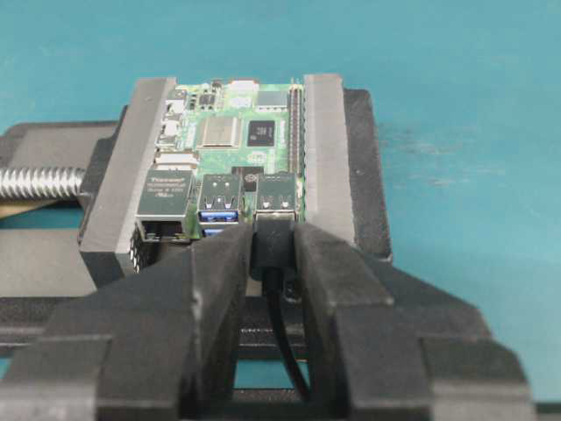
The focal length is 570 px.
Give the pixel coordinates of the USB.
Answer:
(274, 242)

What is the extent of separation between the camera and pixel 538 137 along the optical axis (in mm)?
300

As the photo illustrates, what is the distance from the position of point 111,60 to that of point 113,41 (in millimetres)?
24

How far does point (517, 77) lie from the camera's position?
34.0 cm

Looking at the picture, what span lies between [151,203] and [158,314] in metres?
0.105

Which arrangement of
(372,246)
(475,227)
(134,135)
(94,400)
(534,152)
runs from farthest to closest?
(534,152) > (475,227) > (134,135) > (372,246) > (94,400)

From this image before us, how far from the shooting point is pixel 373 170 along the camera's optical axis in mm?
216

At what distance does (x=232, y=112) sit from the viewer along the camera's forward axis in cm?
23.3

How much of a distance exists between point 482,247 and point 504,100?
11.6 cm

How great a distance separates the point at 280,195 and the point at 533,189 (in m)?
0.150

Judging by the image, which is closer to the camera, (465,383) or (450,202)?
(465,383)

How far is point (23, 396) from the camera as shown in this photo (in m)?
0.065

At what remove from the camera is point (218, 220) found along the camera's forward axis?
0.180 meters

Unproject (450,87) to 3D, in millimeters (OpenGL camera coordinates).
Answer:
(102, 77, -334)

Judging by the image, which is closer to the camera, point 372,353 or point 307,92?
point 372,353

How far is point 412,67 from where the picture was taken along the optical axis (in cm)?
35.0

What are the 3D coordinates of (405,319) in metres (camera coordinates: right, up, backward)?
(0.018, -0.014, -0.082)

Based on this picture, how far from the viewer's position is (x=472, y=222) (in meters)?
0.260
